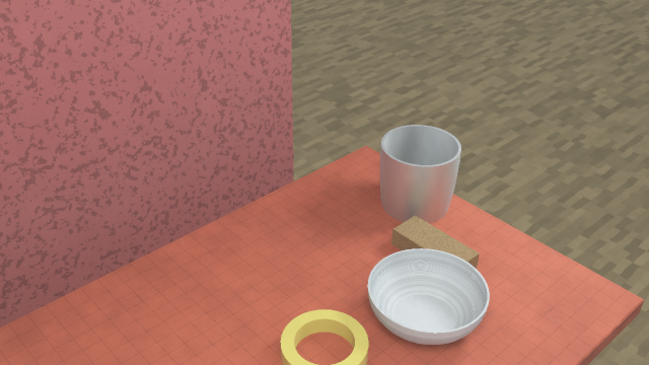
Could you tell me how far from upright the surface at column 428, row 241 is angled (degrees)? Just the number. 90
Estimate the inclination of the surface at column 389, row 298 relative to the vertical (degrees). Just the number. 52
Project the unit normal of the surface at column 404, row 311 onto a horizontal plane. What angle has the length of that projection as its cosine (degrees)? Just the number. 90
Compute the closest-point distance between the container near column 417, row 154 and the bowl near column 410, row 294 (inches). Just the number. 4.7
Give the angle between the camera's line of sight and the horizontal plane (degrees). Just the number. 35
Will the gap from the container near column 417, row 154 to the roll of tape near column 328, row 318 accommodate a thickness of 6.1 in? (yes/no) yes
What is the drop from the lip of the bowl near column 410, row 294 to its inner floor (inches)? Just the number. 2.1
